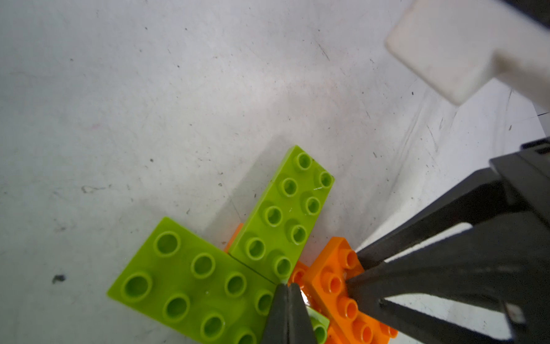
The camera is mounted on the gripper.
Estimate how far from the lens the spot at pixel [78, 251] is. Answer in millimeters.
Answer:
around 86 mm
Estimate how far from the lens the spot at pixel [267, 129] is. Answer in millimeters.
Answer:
around 128 mm
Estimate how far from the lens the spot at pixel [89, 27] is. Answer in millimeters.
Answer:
around 100 mm
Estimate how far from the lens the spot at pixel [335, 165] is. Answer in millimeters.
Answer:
around 145 mm
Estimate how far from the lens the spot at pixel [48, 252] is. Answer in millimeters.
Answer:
around 82 mm
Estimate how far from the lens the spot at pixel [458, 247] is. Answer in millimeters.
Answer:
around 74 mm
